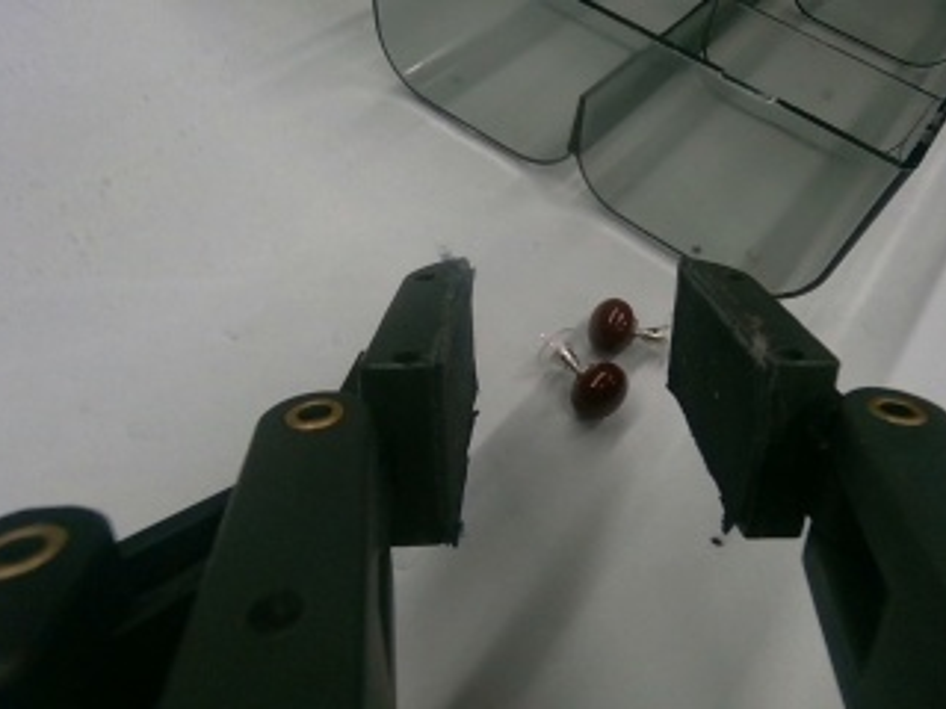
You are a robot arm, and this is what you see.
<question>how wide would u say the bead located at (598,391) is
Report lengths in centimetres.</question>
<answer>Roughly 1.1 centimetres.</answer>
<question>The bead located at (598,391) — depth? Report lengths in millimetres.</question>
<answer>Maybe 119 millimetres.</answer>
